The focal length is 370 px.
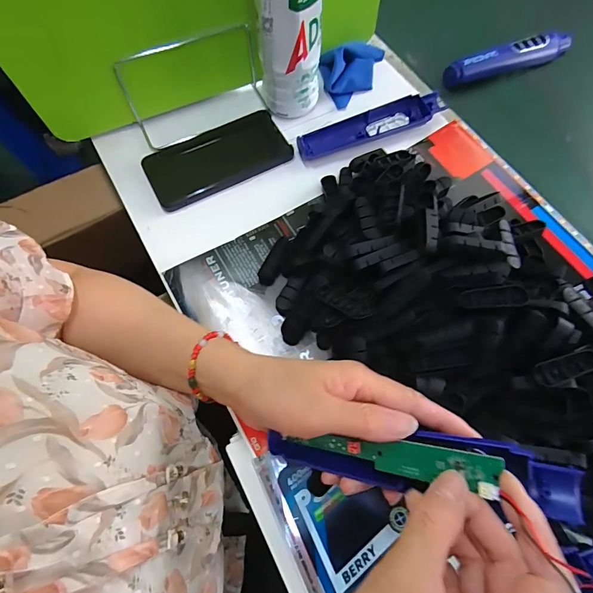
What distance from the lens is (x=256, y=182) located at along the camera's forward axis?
1.370 feet

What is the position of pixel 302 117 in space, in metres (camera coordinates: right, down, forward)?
(0.007, -0.214, 0.449)

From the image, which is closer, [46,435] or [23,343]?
[46,435]

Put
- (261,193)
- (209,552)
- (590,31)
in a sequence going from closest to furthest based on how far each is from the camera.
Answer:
1. (209,552)
2. (261,193)
3. (590,31)

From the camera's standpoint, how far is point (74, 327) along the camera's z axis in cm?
28.5

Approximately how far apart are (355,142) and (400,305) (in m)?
0.219

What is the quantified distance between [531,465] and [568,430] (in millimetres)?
101

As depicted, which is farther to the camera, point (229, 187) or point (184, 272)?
point (229, 187)

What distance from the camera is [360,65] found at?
1.504ft

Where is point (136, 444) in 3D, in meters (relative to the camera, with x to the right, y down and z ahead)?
(-0.094, 0.087, 0.220)

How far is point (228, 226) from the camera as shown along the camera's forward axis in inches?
15.54

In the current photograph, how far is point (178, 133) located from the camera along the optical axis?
1.414ft

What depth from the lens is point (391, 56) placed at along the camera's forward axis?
48.9 cm

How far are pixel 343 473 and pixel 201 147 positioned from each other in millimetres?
445

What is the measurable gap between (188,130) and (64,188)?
0.690 meters

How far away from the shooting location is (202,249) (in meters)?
0.381

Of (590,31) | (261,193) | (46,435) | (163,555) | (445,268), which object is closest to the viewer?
(46,435)

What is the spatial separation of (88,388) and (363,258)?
0.215 m

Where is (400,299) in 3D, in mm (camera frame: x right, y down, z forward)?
(85, 2, 306)

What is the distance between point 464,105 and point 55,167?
4.451ft

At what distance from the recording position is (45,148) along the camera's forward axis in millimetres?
1255

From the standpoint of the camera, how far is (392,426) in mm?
215

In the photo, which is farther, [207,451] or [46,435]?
[207,451]
